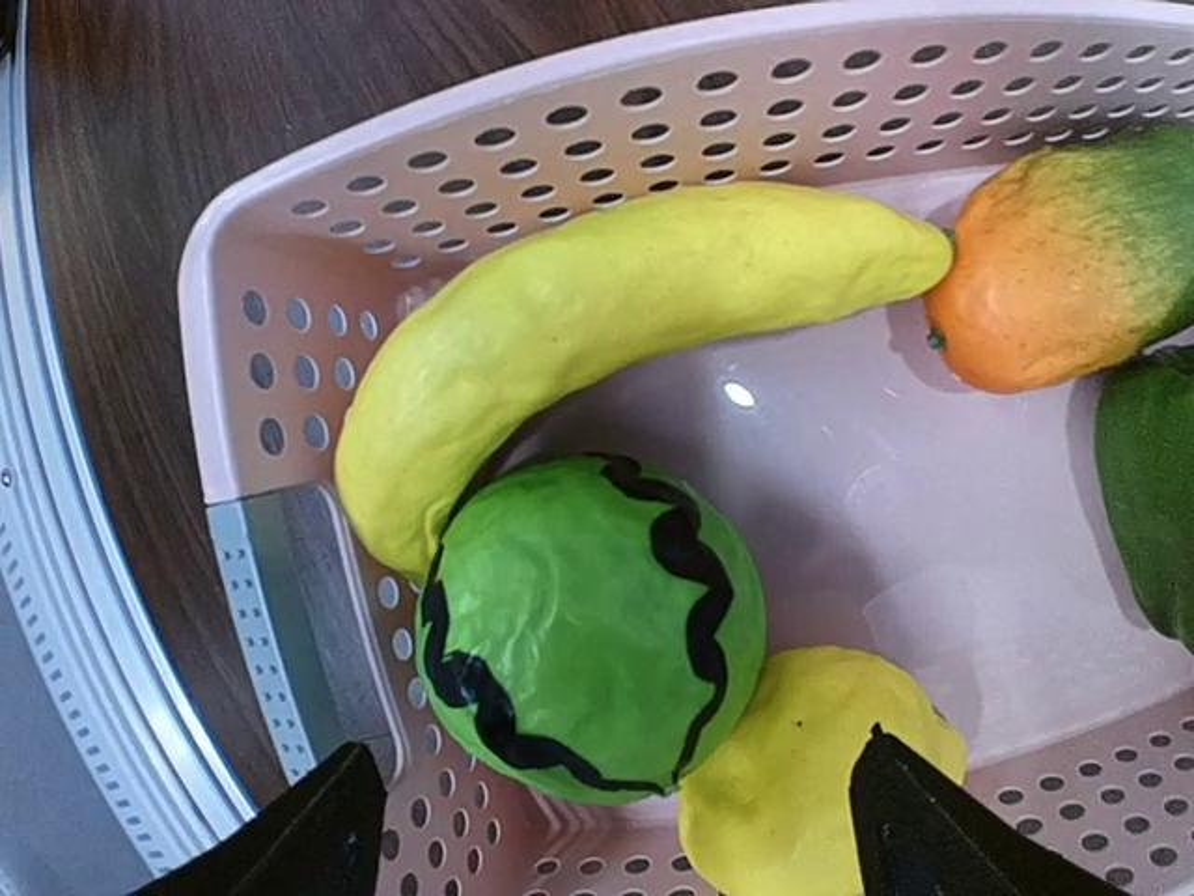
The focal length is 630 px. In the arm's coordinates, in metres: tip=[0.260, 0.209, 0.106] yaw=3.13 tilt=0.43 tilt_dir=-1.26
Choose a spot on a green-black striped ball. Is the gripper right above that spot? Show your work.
Green-black striped ball: pixel (588, 654)
Spot straight below the gripper: (628, 740)
Gap right in the image ≈ -0.007 m
Gap up in the image ≈ 0.018 m
Image right, in the arm's axes = (cos(yaw), sin(yaw)) = (cos(3.13), sin(3.13)) = (-1.000, 0.012)
Image up, in the arm's axes = (-sin(yaw), cos(yaw)) = (-0.012, -1.000)
Move = gap right × image right + gap up × image up = -0.007 × (-1.000, 0.012) + 0.018 × (-0.012, -1.000) = (0.007, -0.018) m
New position = tip + move = (0.260, 0.209) + (0.007, -0.018) = (0.267, 0.191) m
Length of the move = √(0.007² + (-0.018)²) = 0.019 m
Lined up (within 0.02 m)? 0.019 < 0.02, so yes
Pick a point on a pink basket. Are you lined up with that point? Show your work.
Pink basket: pixel (243, 336)
Spot straight below the gripper: (628, 740)
Gap right in the image ≈ -0.082 m
Gap up in the image ≈ 0.079 m
Image right, in the arm's axes = (cos(yaw), sin(yaw)) = (cos(3.13), sin(3.13)) = (-1.000, 0.012)
Image up, in the arm's axes = (-sin(yaw), cos(yaw)) = (-0.012, -1.000)
Move = gap right × image right + gap up × image up = -0.082 × (-1.000, 0.012) + 0.079 × (-0.012, -1.000) = (0.081, -0.080) m
New position = tip + move = (0.260, 0.209) + (0.081, -0.080) = (0.341, 0.129) m
Length of the move = √(0.081² + (-0.080)²) = 0.114 m
Lined up (within 0.02 m)? 0.114 ≥ 0.02, so no
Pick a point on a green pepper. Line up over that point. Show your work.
Green pepper: pixel (1146, 486)
Spot straight below the gripper: (628, 740)
Gap right in the image ≈ 0.133 m
Gap up in the image ≈ 0.041 m
Image right, in the arm's axes = (cos(yaw), sin(yaw)) = (cos(3.13), sin(3.13)) = (-1.000, 0.012)
Image up, in the arm's axes = (-sin(yaw), cos(yaw)) = (-0.012, -1.000)
Move = gap right × image right + gap up × image up = 0.133 × (-1.000, 0.012) + 0.041 × (-0.012, -1.000) = (-0.133, -0.039) m
New position = tip + move = (0.260, 0.209) + (-0.133, -0.039) = (0.127, 0.170) m
Length of the move = √((-0.133)² + (-0.039)²) = 0.139 m
Lined up before the move (within 0.02 m)? 0.139 ≥ 0.02, so no
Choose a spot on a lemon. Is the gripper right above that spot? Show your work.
Lemon: pixel (803, 794)
Spot straight below the gripper: (628, 740)
Gap right in the image ≈ 0.035 m
Gap up in the image ≈ -0.022 m
Image right, in the arm's axes = (cos(yaw), sin(yaw)) = (cos(3.13), sin(3.13)) = (-1.000, 0.012)
Image up, in the arm's axes = (-sin(yaw), cos(yaw)) = (-0.012, -1.000)
Move = gap right × image right + gap up × image up = 0.035 × (-1.000, 0.012) + (-0.022) × (-0.012, -1.000) = (-0.035, 0.022) m
New position = tip + move = (0.260, 0.209) + (-0.035, 0.022) = (0.225, 0.231) m
Length of the move = √((-0.035)² + 0.022²) = 0.041 m
Lined up (within 0.02 m)? 0.041 ≥ 0.02, so no
